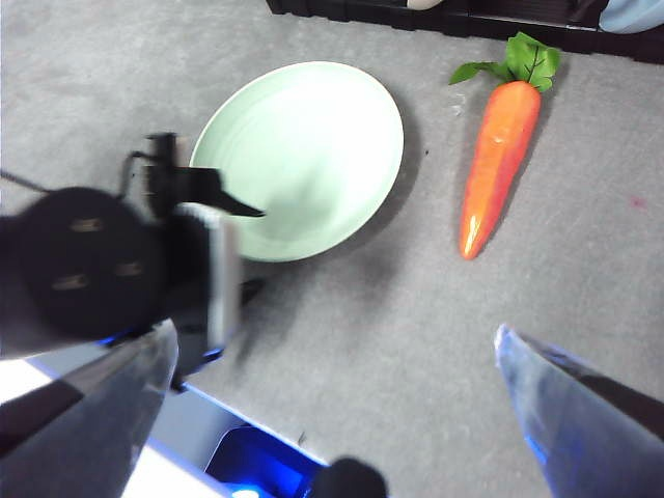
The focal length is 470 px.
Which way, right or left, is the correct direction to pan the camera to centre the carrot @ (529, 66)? right
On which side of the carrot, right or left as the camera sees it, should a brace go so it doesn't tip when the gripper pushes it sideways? right
